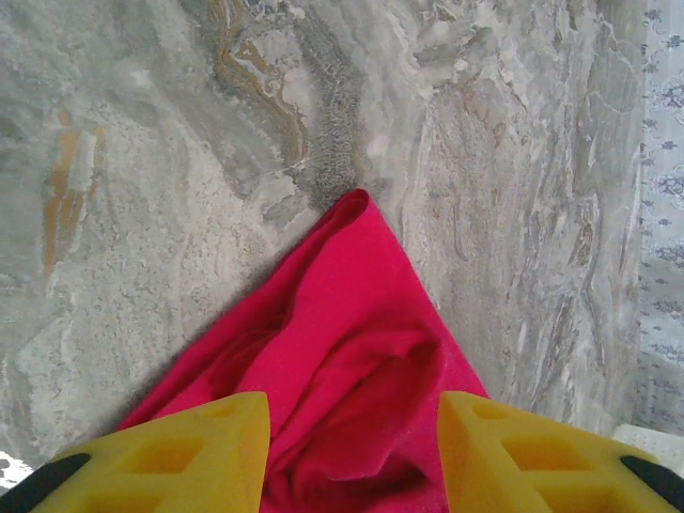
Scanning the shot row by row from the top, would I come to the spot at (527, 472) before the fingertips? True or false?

false

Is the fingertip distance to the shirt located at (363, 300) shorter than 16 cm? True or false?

true

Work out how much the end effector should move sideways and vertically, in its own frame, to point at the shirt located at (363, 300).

right 0.6 cm, down 4.3 cm

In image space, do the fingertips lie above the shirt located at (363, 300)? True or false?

false

